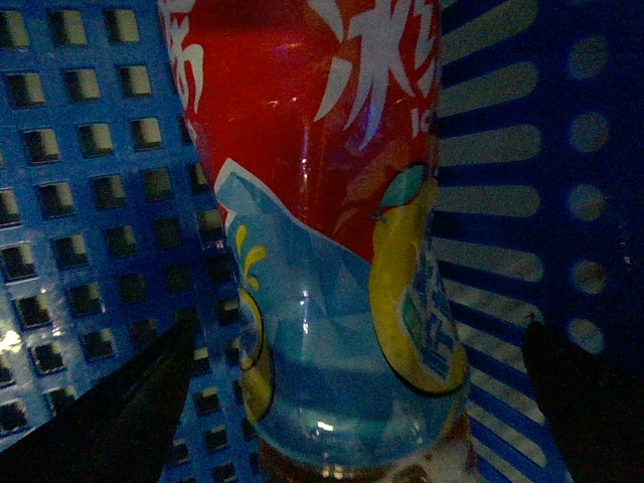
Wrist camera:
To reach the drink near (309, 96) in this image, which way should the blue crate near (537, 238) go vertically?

up

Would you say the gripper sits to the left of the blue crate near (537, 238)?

yes

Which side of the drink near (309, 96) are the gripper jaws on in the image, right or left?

right

